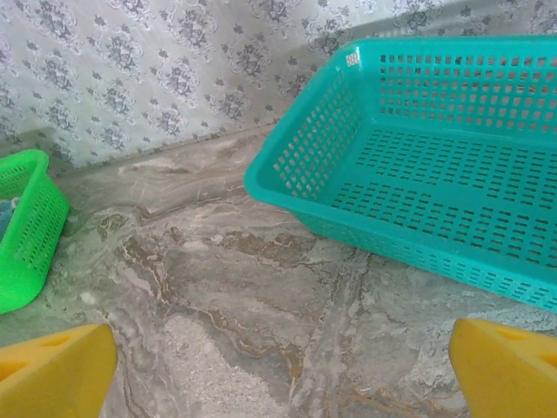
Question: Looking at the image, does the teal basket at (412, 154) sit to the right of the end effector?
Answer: yes

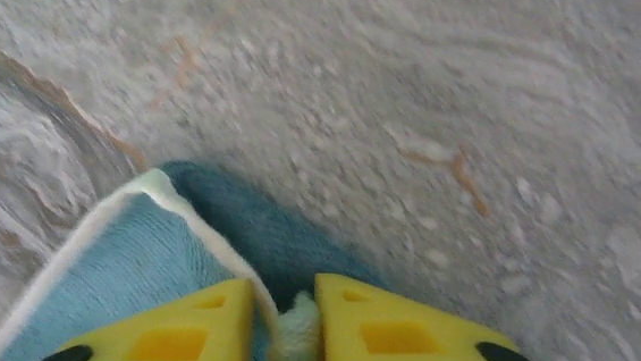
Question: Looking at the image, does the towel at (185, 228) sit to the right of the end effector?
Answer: no

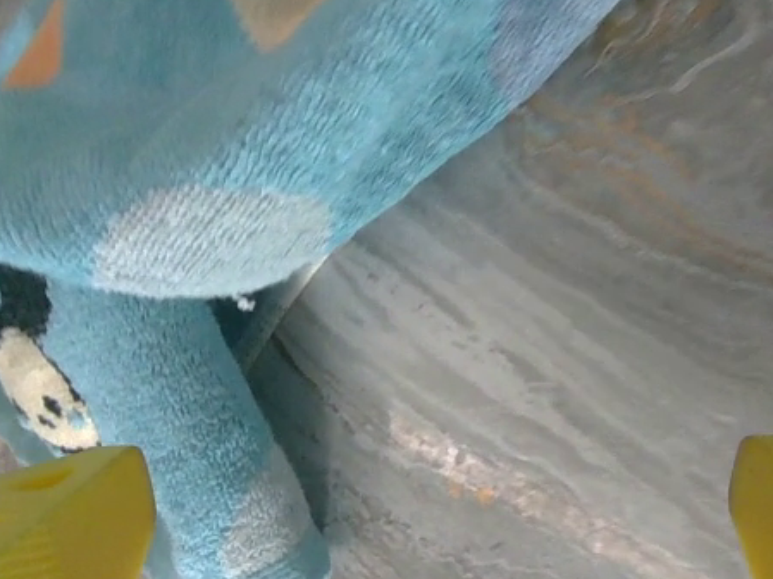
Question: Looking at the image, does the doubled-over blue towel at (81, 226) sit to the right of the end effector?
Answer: no

